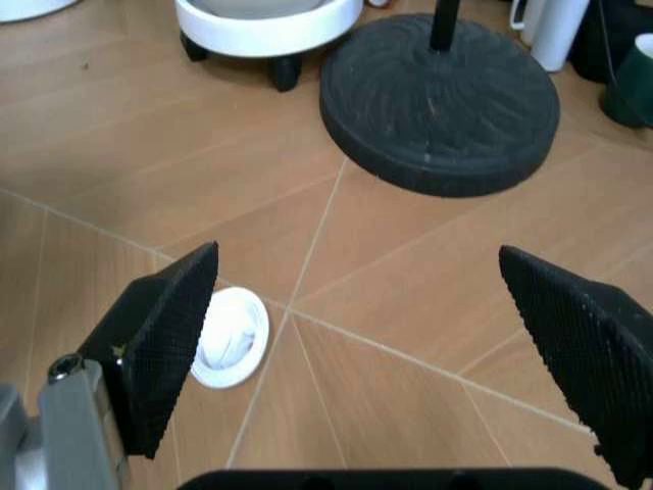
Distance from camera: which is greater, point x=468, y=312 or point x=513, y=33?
point x=513, y=33

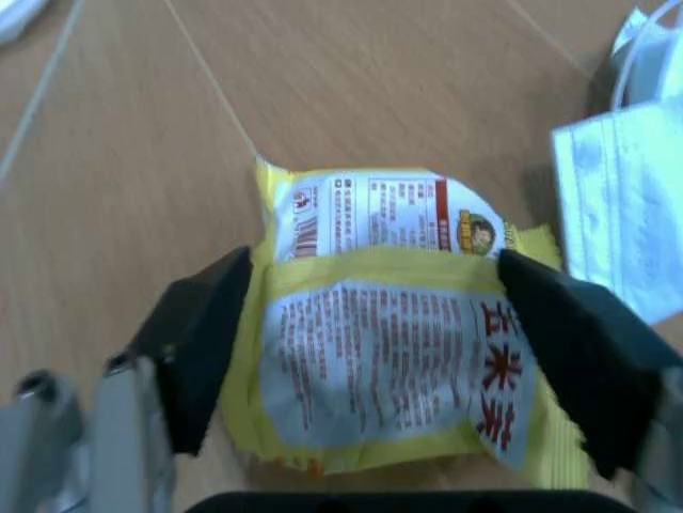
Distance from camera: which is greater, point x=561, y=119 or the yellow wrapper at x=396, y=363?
point x=561, y=119

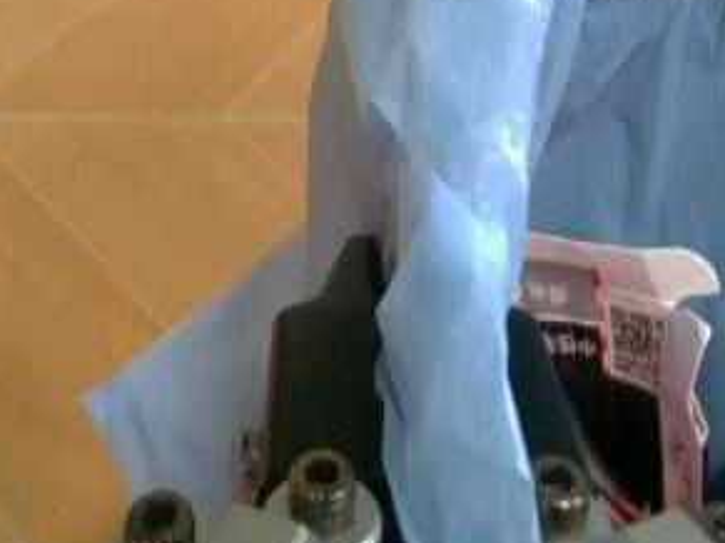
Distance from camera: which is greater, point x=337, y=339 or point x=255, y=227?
point x=255, y=227

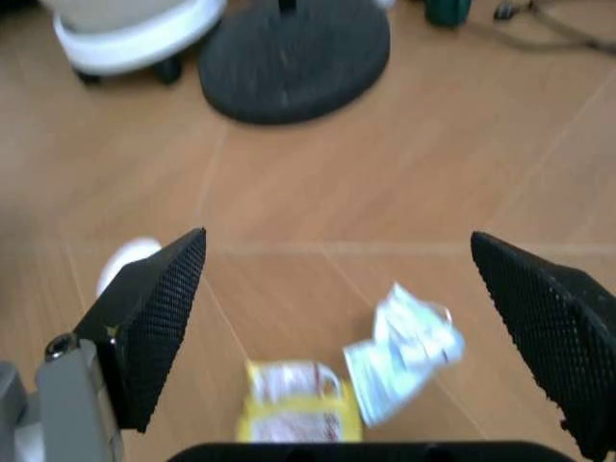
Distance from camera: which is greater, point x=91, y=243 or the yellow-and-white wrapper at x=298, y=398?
point x=91, y=243

